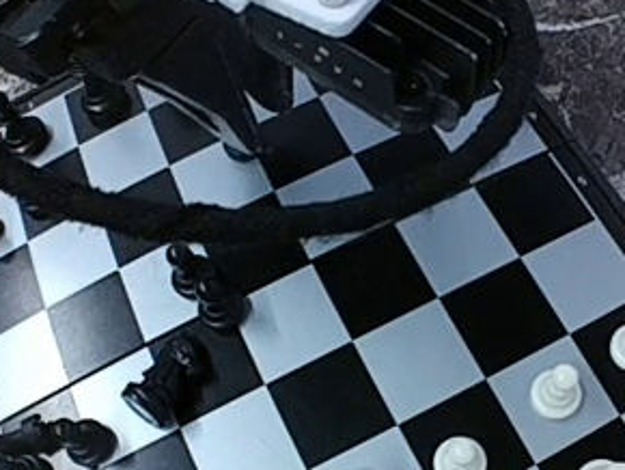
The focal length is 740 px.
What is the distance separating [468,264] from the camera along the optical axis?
9.58 inches

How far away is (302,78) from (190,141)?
50 millimetres

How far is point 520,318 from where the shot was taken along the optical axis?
232 millimetres

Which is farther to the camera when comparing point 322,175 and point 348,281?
point 322,175

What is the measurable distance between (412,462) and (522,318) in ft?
0.194

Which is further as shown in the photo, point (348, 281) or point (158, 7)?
point (348, 281)

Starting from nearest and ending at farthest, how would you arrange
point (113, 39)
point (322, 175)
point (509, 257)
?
1. point (113, 39)
2. point (509, 257)
3. point (322, 175)

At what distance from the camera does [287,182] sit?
0.269 metres

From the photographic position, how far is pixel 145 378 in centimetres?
23.1

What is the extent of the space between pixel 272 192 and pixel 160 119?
2.42 inches

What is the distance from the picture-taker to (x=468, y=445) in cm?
20.9

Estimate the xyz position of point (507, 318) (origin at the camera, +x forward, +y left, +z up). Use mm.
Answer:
(232, -63, -27)

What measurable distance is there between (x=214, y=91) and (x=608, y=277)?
0.461 feet

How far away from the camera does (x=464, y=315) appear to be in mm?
235

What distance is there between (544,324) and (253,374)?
96mm

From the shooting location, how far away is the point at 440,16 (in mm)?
139

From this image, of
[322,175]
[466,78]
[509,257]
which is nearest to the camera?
[466,78]

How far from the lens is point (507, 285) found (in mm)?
238

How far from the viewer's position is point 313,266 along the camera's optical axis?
252 millimetres

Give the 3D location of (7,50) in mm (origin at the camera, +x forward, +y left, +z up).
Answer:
(173, 77, 47)

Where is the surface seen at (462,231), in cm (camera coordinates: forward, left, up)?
(24.9, -5.1, 0.1)

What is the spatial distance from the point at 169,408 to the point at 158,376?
0.011m

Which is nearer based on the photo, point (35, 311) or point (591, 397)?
point (591, 397)
